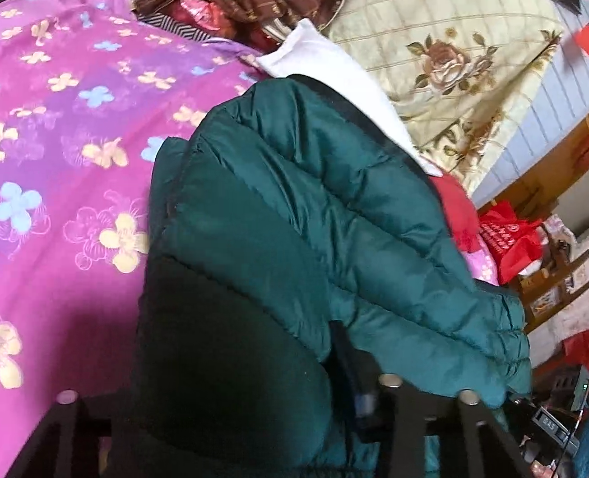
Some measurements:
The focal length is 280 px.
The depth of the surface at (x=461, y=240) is 0.579 m.
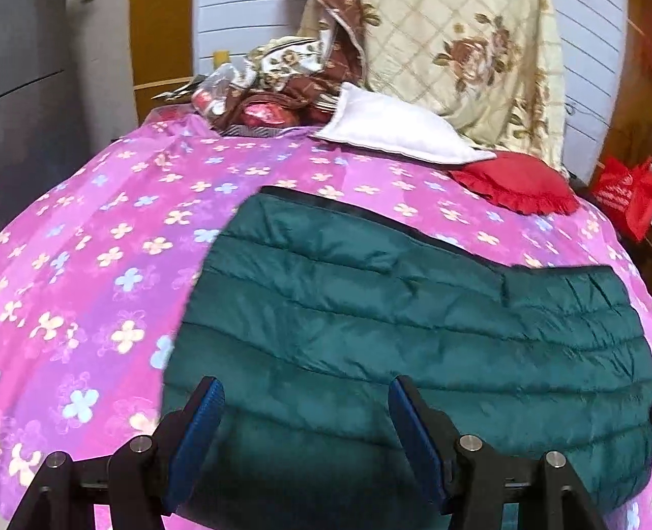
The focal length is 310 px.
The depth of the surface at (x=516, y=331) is 0.194 m.
